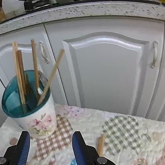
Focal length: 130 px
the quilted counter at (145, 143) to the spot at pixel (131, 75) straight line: 30.8 centimeters
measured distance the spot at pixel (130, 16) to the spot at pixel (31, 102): 40.2 centimeters
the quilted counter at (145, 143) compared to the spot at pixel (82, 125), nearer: The quilted counter at (145, 143)
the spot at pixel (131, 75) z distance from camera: 52.8 centimeters
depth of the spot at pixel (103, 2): 37.9 centimeters
